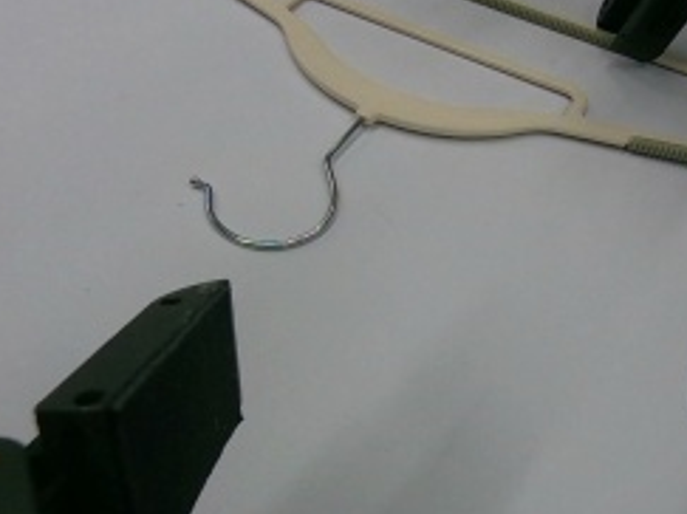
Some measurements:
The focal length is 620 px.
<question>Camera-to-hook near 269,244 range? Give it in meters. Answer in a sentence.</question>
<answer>The distance between the lens and the hook near 269,244 is 0.218 m.</answer>
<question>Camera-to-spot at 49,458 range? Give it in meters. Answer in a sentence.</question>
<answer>The distance between the lens and the spot at 49,458 is 0.071 m.</answer>
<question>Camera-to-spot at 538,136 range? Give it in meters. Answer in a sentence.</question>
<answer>The distance between the lens and the spot at 538,136 is 0.259 m.</answer>
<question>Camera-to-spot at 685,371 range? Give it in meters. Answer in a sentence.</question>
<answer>The distance between the lens and the spot at 685,371 is 0.190 m.</answer>
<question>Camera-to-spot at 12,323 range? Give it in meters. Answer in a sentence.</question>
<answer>The distance between the lens and the spot at 12,323 is 0.200 m.</answer>
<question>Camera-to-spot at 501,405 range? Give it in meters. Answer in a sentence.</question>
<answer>The distance between the lens and the spot at 501,405 is 0.183 m.</answer>
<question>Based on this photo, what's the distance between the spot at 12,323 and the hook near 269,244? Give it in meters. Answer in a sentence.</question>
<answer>Measured in 3D, the distance from the spot at 12,323 to the hook near 269,244 is 0.081 m.</answer>
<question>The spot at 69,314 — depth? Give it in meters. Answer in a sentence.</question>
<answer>From the viewpoint of this photo, the spot at 69,314 is 0.202 m away.</answer>
